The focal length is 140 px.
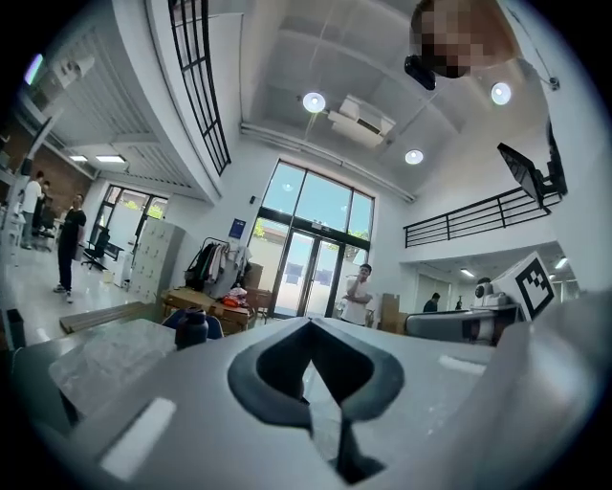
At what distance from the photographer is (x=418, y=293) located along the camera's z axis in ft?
13.476

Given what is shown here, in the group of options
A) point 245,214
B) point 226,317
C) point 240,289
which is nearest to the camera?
point 226,317

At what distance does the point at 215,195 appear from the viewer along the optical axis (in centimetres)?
282.4

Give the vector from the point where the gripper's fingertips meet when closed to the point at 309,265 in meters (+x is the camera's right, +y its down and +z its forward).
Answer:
(0.035, 0.436, 3.516)

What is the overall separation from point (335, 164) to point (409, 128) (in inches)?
95.79

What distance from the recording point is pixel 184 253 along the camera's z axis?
263.4 cm

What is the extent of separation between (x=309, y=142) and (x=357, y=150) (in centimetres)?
160.4

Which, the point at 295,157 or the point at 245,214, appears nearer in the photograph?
the point at 245,214

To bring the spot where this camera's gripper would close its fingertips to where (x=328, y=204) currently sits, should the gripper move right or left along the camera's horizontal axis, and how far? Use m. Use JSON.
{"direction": "right", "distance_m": 0.592}

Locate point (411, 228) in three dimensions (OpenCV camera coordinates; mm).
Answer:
(3364, -587, 4062)

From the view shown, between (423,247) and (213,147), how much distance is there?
19.031 feet

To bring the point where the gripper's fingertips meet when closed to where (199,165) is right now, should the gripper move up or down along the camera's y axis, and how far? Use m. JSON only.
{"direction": "up", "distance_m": 1.382}

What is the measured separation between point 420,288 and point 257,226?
18.260ft

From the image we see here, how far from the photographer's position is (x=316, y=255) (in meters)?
3.712

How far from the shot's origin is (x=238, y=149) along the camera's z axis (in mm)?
3344

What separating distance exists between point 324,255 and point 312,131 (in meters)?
3.801

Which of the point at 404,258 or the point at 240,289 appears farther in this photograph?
the point at 404,258

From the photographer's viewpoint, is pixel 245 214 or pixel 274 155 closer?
pixel 245 214

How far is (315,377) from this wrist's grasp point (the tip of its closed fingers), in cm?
71.9

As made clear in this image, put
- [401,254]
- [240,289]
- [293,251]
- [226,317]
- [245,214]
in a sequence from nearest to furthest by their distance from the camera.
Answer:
[226,317], [240,289], [245,214], [293,251], [401,254]

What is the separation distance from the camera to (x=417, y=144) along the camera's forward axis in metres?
3.121

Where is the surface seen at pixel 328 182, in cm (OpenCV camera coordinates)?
(63.8, -196.6, 418.0)

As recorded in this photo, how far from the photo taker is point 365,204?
173.52 inches

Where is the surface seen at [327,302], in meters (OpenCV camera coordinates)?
(0.518, 1.480, 3.602)

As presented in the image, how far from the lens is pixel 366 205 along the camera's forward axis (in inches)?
173.74

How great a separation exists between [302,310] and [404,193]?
4.732 metres

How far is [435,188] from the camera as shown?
3426 mm
